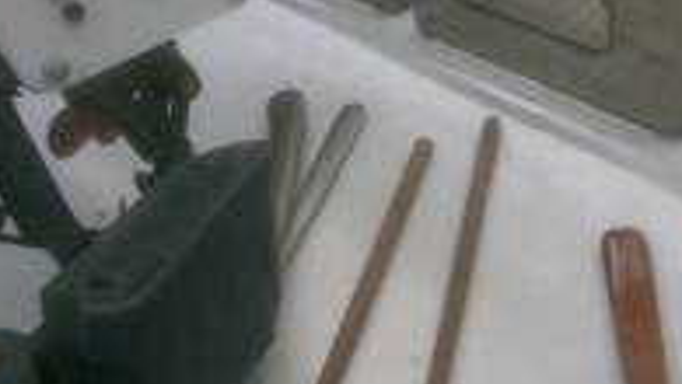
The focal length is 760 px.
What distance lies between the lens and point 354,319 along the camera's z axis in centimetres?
26.6

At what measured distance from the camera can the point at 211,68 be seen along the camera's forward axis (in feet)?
1.29

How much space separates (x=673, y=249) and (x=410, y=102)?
135mm

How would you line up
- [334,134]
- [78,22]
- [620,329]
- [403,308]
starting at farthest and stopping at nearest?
[334,134], [403,308], [620,329], [78,22]

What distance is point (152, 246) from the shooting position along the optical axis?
0.08 m

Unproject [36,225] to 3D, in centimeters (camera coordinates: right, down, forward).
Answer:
(-8.5, 0.9, 23.7)

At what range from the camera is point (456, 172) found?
305 millimetres

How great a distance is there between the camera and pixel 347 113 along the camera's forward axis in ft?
1.12

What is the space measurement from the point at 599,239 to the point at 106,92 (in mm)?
171

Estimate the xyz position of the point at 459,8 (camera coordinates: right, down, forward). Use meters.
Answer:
(0.054, -0.083, 0.335)

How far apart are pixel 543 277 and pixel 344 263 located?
0.241 ft

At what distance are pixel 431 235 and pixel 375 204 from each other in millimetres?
29

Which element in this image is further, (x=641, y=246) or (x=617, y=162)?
(x=617, y=162)

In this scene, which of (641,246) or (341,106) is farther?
(341,106)

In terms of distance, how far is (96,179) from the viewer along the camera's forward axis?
0.35 meters

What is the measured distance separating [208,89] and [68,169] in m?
0.07

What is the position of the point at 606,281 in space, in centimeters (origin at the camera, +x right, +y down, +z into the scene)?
(9.1, 3.1, 25.2)

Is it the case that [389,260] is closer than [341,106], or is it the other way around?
[389,260]

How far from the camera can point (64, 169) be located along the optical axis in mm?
363

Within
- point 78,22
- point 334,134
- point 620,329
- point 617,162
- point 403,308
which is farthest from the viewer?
point 334,134

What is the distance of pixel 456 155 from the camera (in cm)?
31.1

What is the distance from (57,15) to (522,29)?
0.609 feet

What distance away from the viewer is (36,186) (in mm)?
234
